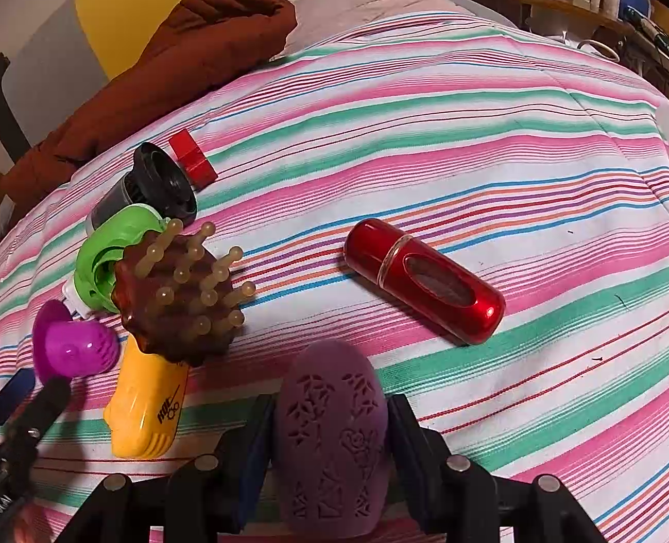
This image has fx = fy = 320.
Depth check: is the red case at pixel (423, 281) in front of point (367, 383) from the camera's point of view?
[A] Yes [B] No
[B] No
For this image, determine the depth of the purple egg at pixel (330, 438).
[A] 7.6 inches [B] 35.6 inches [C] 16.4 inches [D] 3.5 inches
[D] 3.5 inches
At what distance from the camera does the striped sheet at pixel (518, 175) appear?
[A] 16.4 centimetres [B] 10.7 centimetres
[A] 16.4 centimetres
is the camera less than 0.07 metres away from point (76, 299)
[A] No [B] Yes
[A] No
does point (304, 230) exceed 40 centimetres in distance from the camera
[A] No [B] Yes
[A] No
